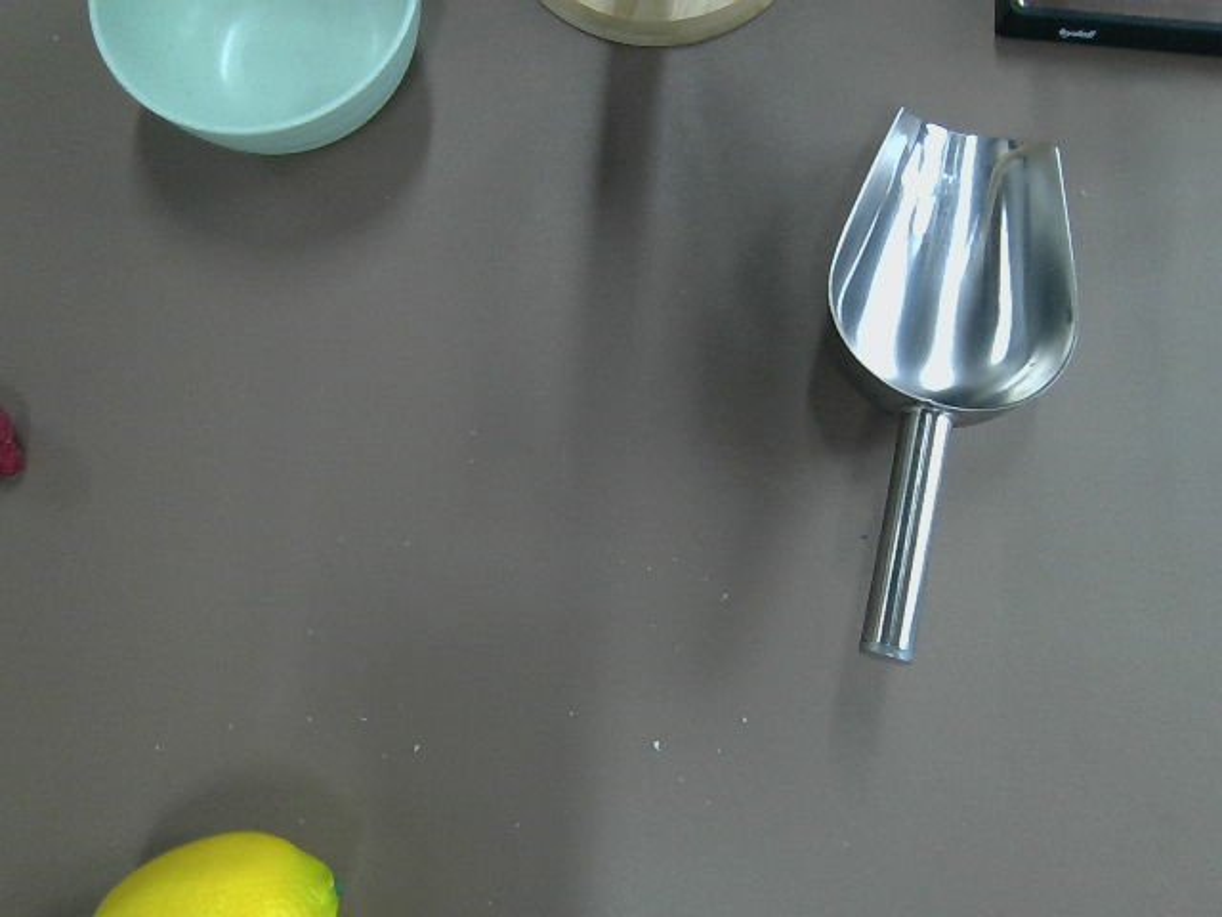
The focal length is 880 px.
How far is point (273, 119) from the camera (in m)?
0.395
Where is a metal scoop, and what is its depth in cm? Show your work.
Pixel: (951, 266)
Opposite edges: (867, 389), (1061, 371)
Size in pixels = √((1061 - 867)² + (389 - 371)²) = 195 px
Actual size ≈ 7.3 cm
Depth = focal length · actual size / size in pixels = 880 · 7.3 / 195 = 32.9 cm
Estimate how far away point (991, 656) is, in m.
0.360
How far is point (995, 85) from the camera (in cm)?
40.0
